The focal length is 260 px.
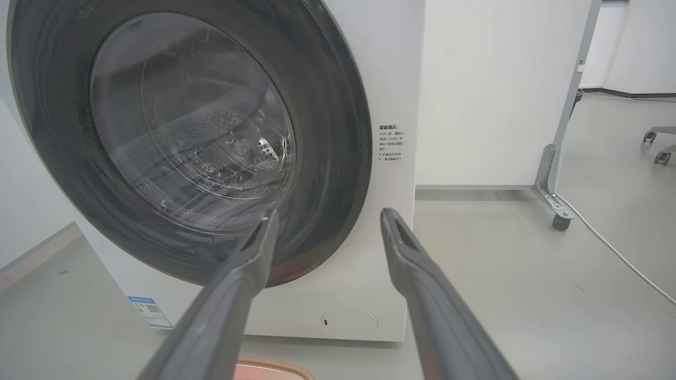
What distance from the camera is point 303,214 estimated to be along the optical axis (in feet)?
1.268

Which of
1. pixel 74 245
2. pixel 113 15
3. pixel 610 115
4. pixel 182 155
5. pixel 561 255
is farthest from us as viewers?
pixel 610 115

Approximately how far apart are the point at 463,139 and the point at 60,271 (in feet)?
5.261

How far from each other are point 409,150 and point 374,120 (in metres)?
0.062

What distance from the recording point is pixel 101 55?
1.047ft

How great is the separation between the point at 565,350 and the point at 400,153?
56.9 cm

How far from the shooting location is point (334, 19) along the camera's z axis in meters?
0.279

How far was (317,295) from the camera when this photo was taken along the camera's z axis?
507 mm

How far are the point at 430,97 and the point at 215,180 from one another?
29.34 inches

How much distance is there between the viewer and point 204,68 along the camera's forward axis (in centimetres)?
35.0

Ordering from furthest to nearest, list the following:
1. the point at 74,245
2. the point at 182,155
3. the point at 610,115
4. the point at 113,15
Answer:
1. the point at 610,115
2. the point at 74,245
3. the point at 182,155
4. the point at 113,15

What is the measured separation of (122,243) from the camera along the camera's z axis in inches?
17.37

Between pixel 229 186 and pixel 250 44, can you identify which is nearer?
pixel 250 44

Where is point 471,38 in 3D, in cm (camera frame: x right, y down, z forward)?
(40.2, -51.6, 75.8)

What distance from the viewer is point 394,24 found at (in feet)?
0.913

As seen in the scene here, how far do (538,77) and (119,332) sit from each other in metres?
1.436

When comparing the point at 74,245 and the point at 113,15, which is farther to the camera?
the point at 74,245

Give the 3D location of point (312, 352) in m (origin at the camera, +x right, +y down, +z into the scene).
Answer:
(-0.058, 0.332, 0.592)

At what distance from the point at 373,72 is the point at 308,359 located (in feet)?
1.909

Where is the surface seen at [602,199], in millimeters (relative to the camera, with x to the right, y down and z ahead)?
(1040, -37, 967)

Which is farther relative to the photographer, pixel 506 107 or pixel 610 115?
pixel 610 115

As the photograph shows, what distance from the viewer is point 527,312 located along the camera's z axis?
61.0 cm

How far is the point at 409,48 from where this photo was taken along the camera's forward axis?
289 millimetres
